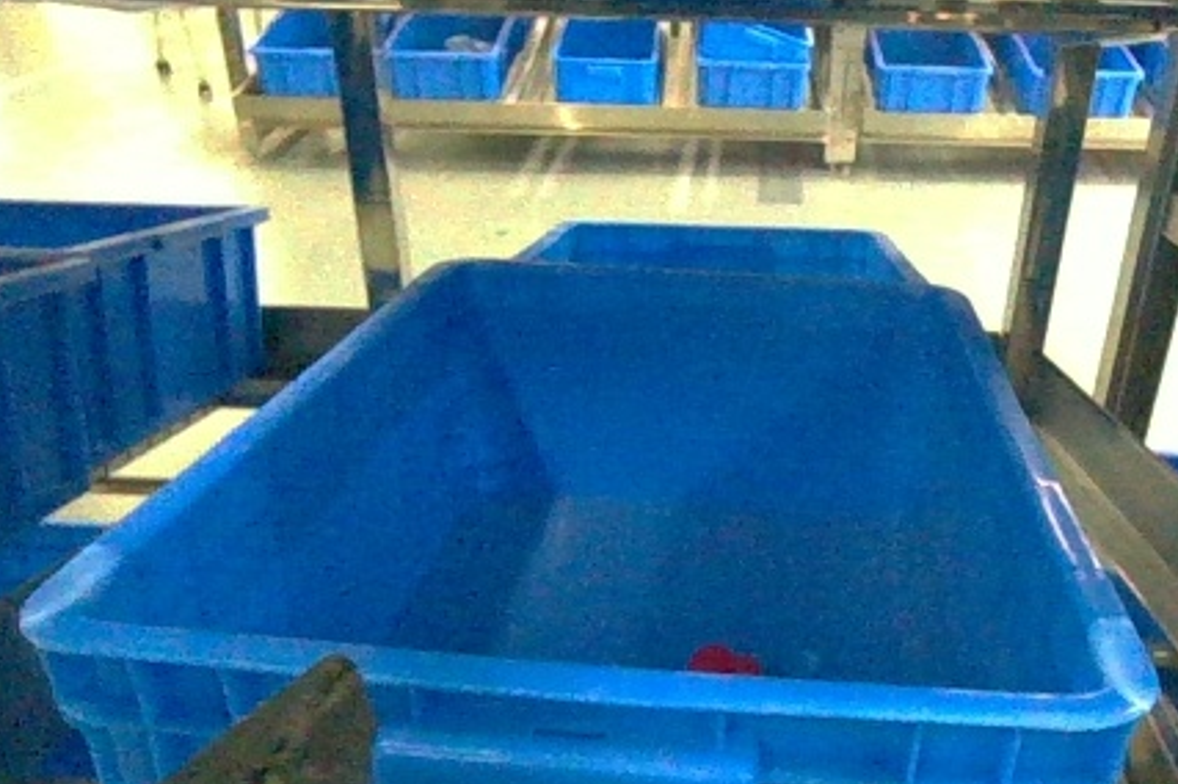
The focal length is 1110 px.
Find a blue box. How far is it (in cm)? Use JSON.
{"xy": [553, 481], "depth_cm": 75.1}
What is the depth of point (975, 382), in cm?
55.4
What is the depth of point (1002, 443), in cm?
48.0
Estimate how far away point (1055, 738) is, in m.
0.289
